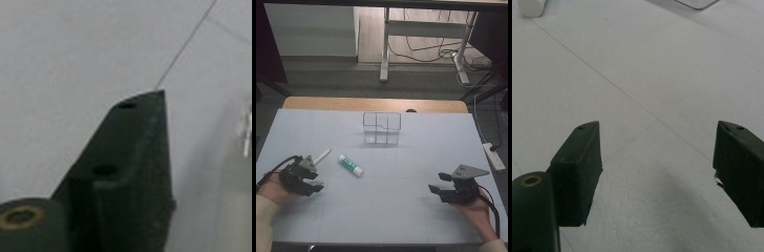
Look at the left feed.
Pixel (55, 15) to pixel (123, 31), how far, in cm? 1.8 centimeters
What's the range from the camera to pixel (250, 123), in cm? 11.9 centimeters
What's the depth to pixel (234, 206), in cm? 11.3 centimeters
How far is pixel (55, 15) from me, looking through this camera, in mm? 141 millimeters
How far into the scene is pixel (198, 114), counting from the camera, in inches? 5.0 inches
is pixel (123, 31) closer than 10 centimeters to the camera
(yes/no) No
